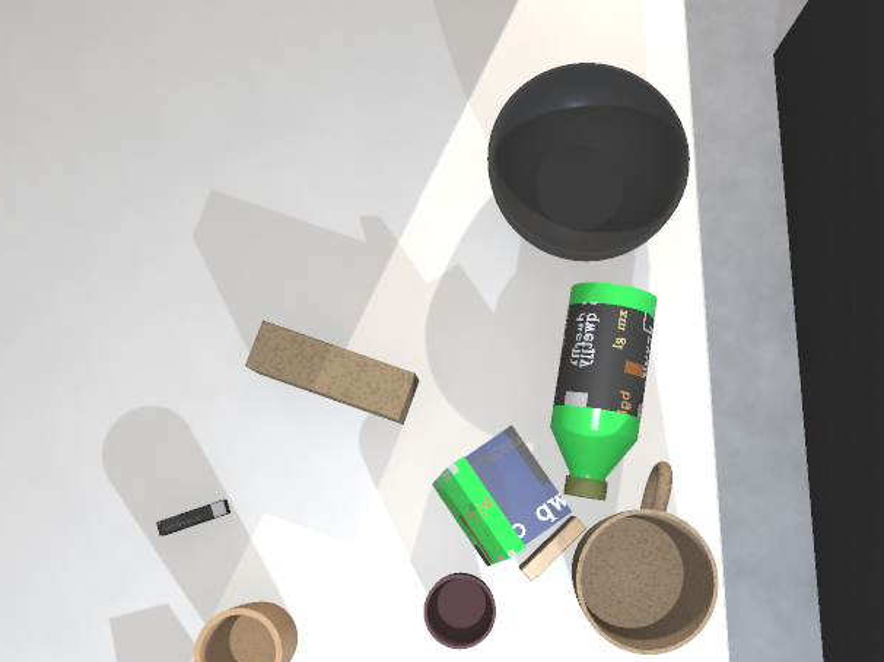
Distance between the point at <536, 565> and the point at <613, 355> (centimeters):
15.5
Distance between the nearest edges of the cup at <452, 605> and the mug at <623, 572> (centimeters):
5.4
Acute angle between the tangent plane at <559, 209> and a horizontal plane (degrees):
0
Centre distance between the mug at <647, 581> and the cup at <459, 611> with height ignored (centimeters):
12.4
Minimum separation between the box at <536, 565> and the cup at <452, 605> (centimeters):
2.5
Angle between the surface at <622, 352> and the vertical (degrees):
74
